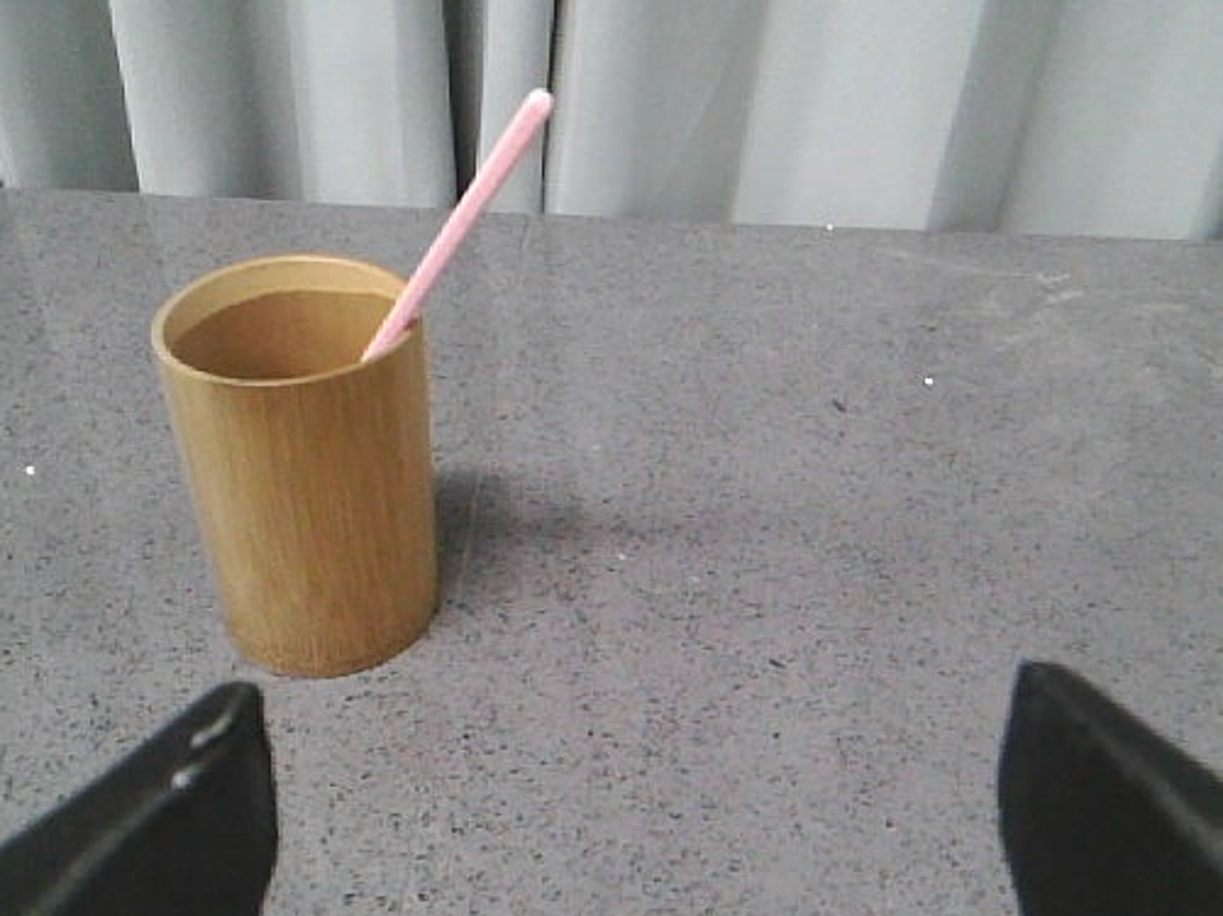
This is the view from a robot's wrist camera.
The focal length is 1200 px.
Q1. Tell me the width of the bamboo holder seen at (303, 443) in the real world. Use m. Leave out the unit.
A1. 0.076

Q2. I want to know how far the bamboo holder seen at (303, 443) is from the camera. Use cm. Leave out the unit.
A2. 36.3

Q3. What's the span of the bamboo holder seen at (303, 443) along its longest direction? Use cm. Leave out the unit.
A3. 14.5

